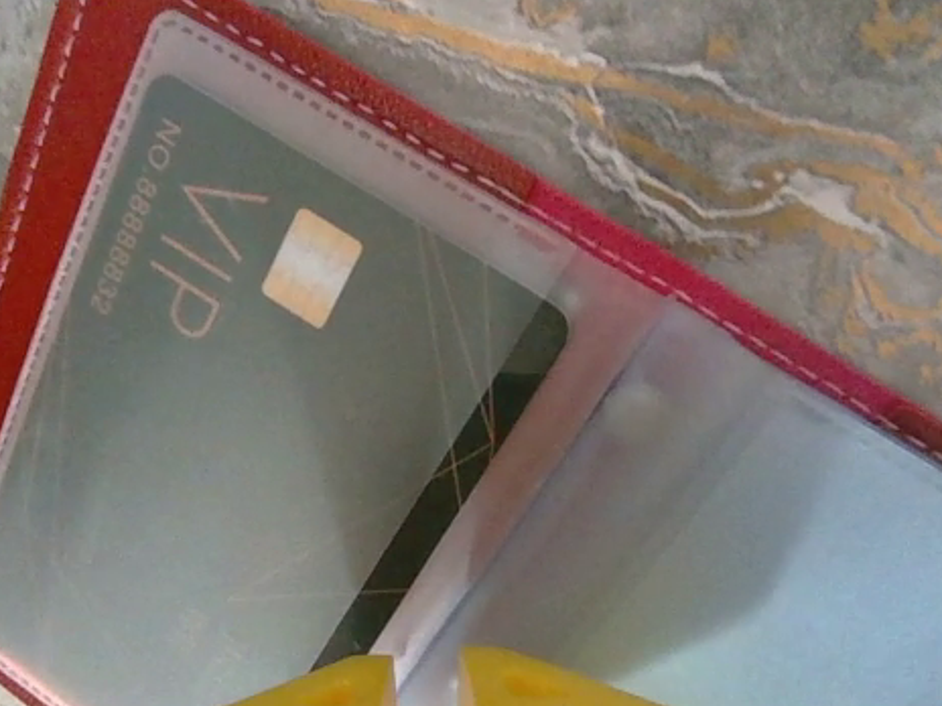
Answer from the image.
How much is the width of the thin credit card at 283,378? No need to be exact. ~6 cm
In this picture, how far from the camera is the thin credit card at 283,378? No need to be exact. ~10 cm
